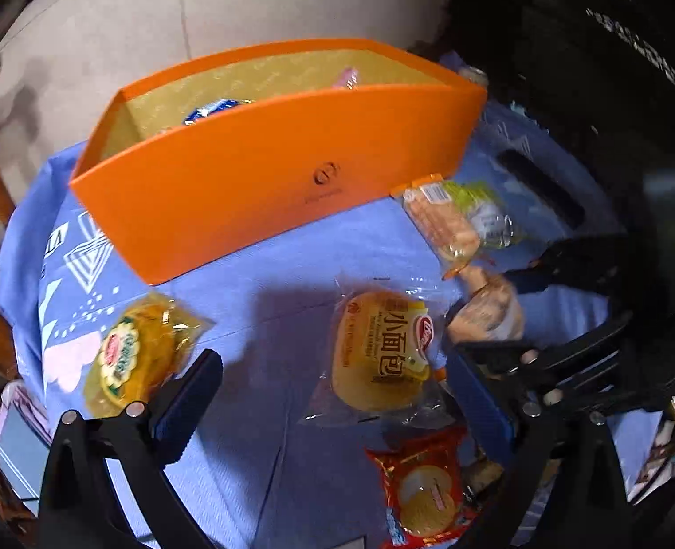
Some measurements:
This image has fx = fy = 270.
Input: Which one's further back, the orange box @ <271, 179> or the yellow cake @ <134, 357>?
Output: the orange box
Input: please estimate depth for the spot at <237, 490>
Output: 11.9 cm
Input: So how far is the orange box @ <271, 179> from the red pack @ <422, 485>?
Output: 20.8 cm
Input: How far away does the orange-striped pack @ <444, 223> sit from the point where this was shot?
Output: 21.4 cm
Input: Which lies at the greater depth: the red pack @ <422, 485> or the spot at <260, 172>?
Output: the spot at <260, 172>
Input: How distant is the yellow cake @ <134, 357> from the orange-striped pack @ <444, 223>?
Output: 24.6 cm
